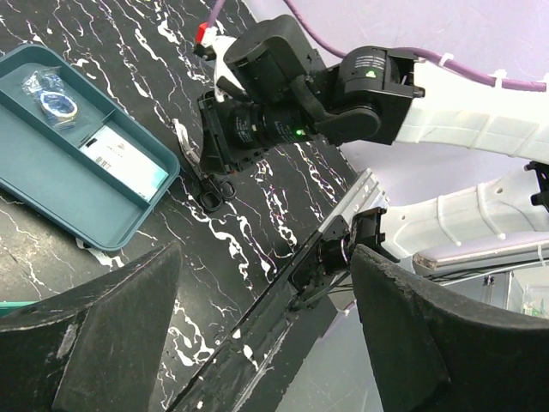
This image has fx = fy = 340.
(1) If you stretched a string from the surface at (211, 293) straight to the surface at (327, 307), how long would it be in mm? Just the number.
Solution: 226
(2) Tell me if the surface at (199, 192) is beyond 300 millimetres from the camera.
Solution: Yes
(3) Would you say the surface at (327, 307) sits under 1000 millimetres away from the camera?
Solution: Yes
(4) checking depth order, the surface at (174, 240) or the surface at (50, 226) nearer the camera?
Solution: surface at (50, 226)
(5) How far is the surface at (211, 293) from me, looking through this camera in mm? Just the number.
Solution: 446
(6) how much deeper in the frame is the surface at (36, 49) than the surface at (427, 108)
Measure in mm. Just the number.
Solution: 89
